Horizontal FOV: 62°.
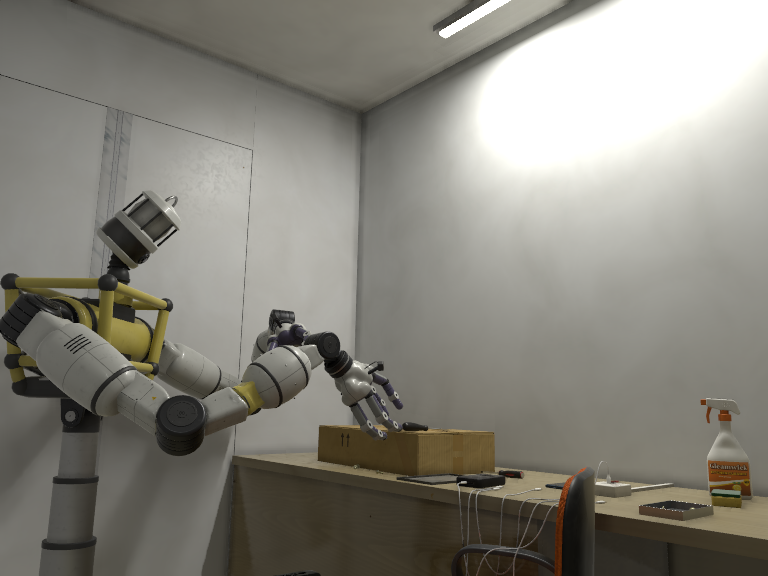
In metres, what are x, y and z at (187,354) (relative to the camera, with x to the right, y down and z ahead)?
(-0.760, 0.257, 2.468)

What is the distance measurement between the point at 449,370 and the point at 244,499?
1.03 meters

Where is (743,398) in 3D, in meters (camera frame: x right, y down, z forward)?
(1.053, 0.324, 1.869)

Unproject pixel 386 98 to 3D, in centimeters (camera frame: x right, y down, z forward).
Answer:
(1.3, -100.4, 338.2)

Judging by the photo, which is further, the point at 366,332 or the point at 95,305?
the point at 366,332

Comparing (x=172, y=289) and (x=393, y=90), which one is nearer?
(x=172, y=289)

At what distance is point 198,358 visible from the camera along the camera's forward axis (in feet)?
8.23

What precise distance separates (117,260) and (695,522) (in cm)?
178.4

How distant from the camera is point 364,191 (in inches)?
135.82

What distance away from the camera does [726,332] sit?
1.93 meters

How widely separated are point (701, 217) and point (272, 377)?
1427 mm

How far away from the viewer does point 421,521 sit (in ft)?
6.22

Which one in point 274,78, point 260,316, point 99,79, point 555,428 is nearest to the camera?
point 555,428

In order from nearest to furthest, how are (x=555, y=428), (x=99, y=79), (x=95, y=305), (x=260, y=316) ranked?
1. (x=95, y=305)
2. (x=555, y=428)
3. (x=99, y=79)
4. (x=260, y=316)

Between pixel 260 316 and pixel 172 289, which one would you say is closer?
pixel 172 289

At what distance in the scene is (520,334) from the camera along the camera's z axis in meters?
2.52

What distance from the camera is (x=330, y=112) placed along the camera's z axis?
3.42 meters

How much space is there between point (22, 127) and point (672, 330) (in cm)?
245.8

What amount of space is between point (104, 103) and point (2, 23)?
439 mm

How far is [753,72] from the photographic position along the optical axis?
1969 millimetres

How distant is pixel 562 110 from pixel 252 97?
149.4 centimetres

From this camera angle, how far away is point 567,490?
1158 millimetres

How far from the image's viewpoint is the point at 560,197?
8.073 feet
